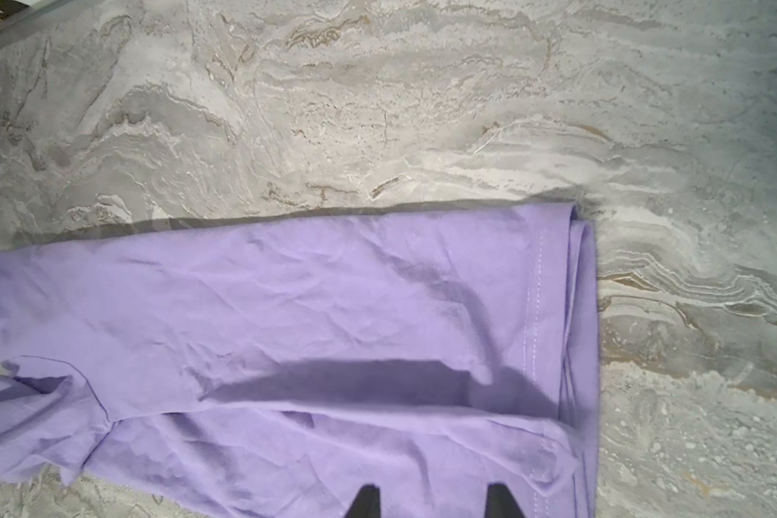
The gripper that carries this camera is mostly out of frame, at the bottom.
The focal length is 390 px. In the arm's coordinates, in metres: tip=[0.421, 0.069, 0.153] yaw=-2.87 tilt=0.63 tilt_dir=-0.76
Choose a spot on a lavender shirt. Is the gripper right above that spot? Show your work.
Lavender shirt: pixel (256, 368)
Spot straight below the gripper: (522, 397)
Offset right in the image ~ -0.209 m
Offset up in the image ~ 0.004 m
Image right, in the arm's axes = (cos(yaw), sin(yaw)) = (cos(-2.87), sin(-2.87)) = (-0.963, -0.268)
Image up, in the arm's axes = (-sin(yaw), cos(yaw)) = (0.268, -0.963)
Move = offset right * image right + offset up * image up = -0.209 * (-0.963, -0.268) + 0.004 * (0.268, -0.963) = (0.202, 0.052) m
New position = tip + move = (0.421, 0.069) + (0.202, 0.052) = (0.623, 0.121) m
Length of the move = sqrt(0.202**2 + 0.052**2) = 0.209 m
Lined up (within 0.02 m)? 0.209 >= 0.02, so no
